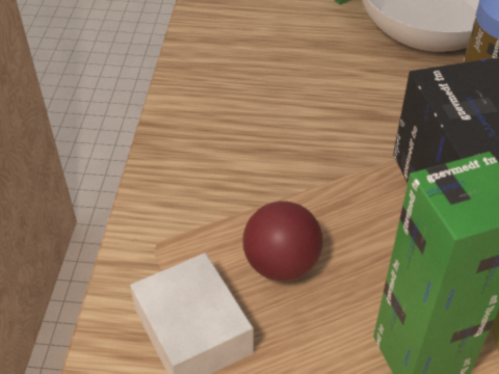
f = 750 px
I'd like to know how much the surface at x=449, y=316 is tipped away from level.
Around 90°
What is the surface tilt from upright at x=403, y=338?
Around 0°
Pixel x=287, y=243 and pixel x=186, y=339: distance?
Around 86 mm
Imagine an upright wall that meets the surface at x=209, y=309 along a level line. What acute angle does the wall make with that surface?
Around 90°
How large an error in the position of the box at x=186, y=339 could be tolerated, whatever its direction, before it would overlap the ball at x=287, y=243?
Around 24 mm
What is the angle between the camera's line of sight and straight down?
Around 42°
